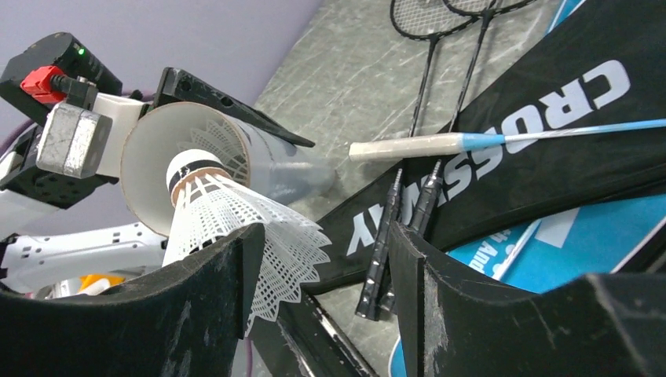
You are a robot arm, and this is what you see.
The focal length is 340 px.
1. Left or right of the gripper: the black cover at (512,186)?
Right.
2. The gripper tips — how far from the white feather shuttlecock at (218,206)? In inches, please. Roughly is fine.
2 in.
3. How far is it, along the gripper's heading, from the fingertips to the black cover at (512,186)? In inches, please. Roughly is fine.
6 in.
